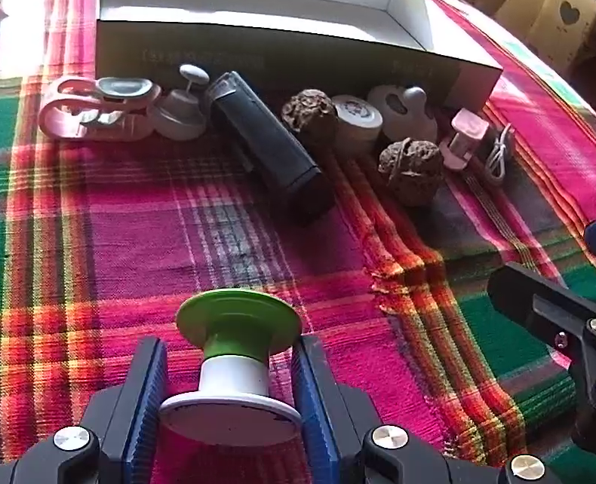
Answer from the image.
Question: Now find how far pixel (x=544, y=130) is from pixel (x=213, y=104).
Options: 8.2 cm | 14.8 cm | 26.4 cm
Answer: 26.4 cm

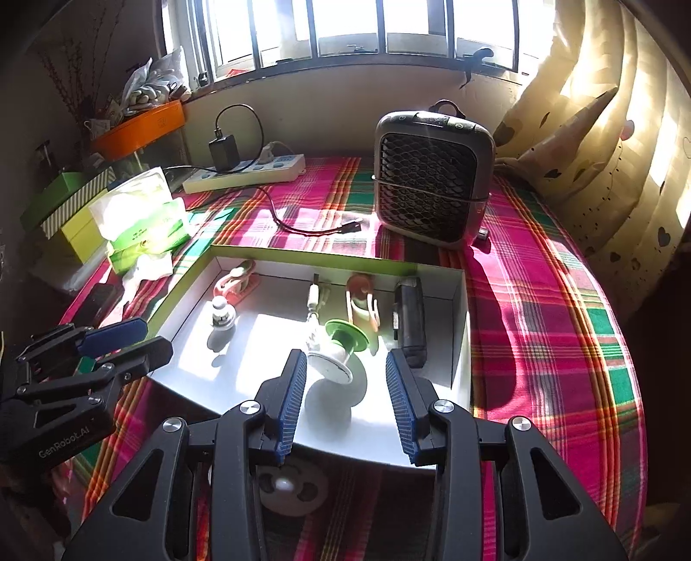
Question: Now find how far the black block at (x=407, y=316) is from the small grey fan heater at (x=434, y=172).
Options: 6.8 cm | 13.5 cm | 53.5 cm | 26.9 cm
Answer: 13.5 cm

